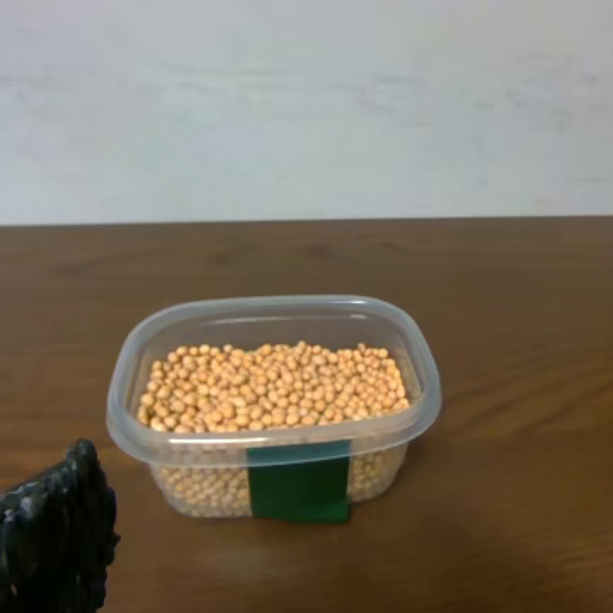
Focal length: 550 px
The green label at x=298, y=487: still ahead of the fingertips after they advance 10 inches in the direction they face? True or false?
false

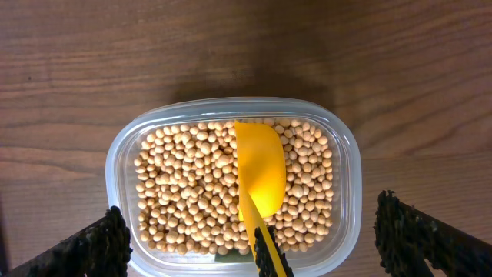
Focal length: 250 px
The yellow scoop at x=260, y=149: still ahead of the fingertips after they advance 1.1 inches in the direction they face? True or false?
true

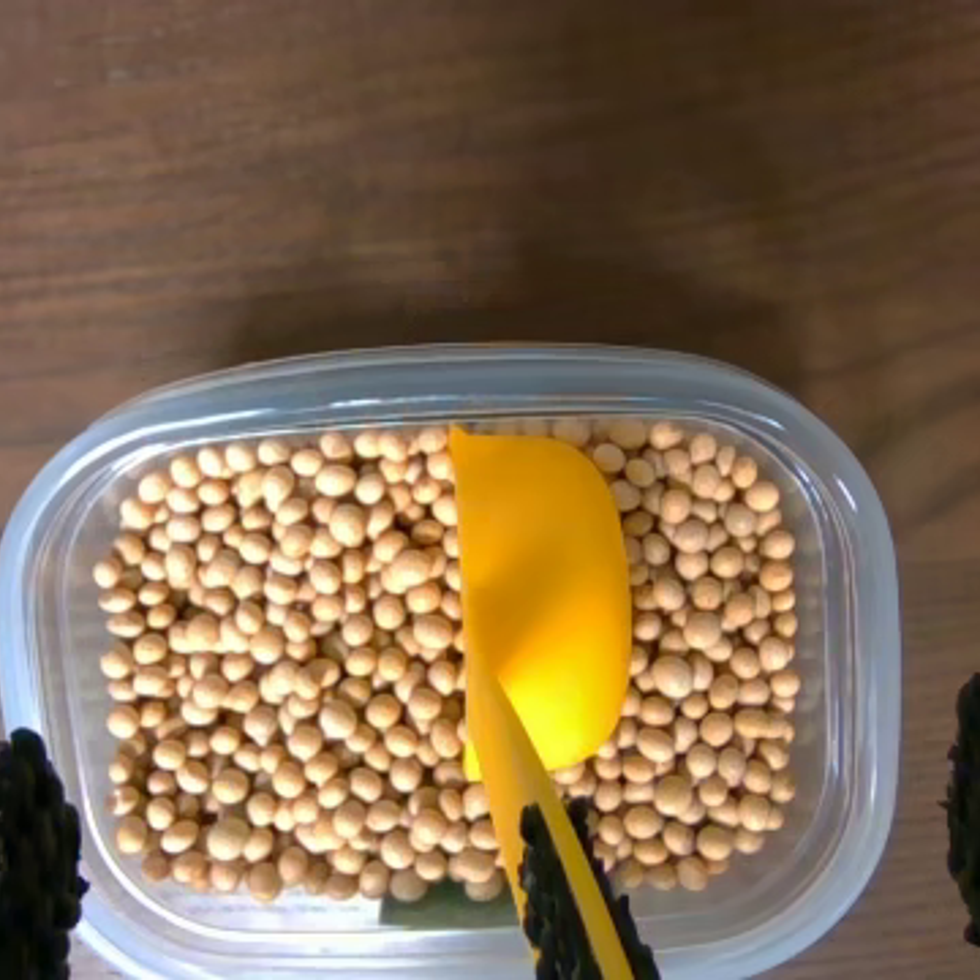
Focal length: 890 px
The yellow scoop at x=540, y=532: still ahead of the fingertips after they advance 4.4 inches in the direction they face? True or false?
false

